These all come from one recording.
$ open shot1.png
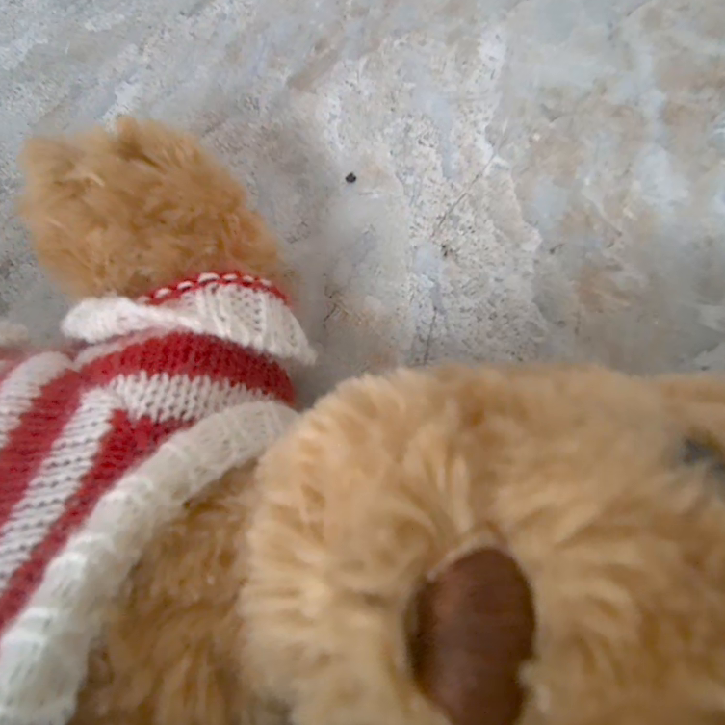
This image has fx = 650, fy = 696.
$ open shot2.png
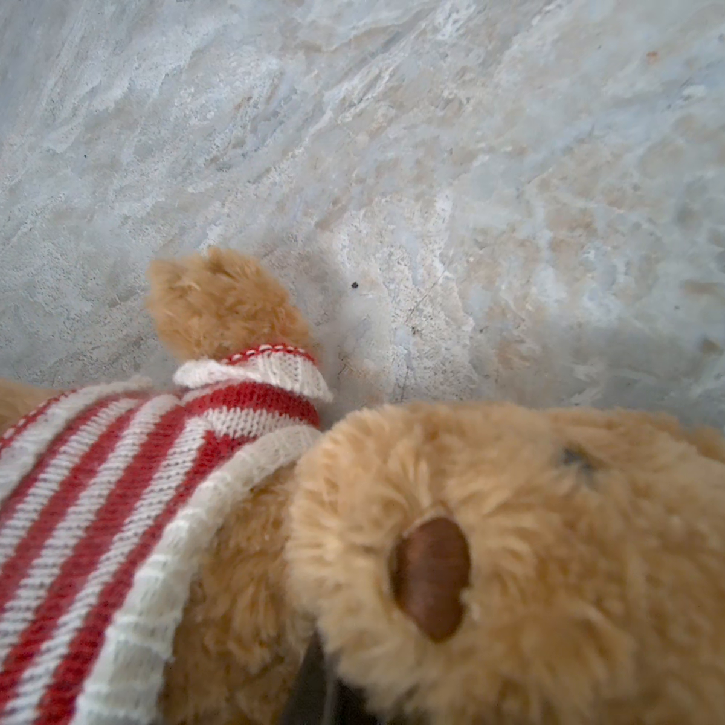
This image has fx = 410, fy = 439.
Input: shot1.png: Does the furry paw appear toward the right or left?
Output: Left
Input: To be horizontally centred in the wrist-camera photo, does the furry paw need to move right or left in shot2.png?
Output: Right
